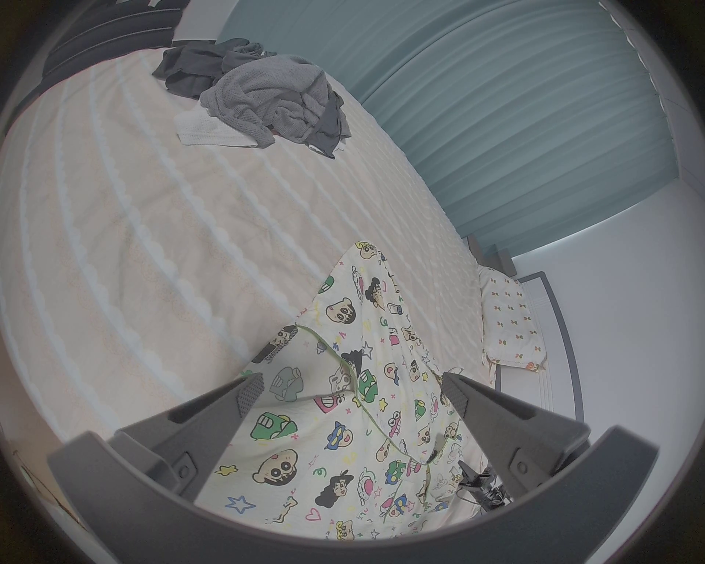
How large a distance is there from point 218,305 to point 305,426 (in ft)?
0.57

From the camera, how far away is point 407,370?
1.120ft

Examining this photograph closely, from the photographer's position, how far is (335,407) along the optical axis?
0.22 metres

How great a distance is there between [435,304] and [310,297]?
398 mm

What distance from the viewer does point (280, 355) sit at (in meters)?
0.21

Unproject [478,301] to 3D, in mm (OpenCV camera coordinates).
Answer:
(691, 106, 915)

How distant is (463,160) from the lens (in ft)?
3.39

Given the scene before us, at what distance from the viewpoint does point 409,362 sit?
1.161ft

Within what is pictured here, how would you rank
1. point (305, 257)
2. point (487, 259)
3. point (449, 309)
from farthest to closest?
point (487, 259)
point (449, 309)
point (305, 257)

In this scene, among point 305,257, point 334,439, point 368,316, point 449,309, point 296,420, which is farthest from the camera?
point 449,309

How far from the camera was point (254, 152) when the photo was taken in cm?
27.9

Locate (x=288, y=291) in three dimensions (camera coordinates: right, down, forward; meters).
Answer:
(-0.086, 0.013, 0.249)

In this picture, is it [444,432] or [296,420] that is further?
[444,432]

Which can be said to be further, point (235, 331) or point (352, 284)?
point (352, 284)

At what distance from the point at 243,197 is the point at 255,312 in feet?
0.56

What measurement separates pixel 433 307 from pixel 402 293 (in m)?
0.14

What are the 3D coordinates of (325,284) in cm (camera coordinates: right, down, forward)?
(-4.1, 0.3, 29.5)

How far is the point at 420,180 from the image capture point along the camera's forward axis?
0.94 m

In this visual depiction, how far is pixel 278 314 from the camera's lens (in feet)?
0.75

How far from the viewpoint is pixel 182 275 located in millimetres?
166

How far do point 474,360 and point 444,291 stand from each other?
32.9 centimetres

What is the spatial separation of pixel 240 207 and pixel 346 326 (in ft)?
0.76

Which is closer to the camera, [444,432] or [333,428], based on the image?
[333,428]
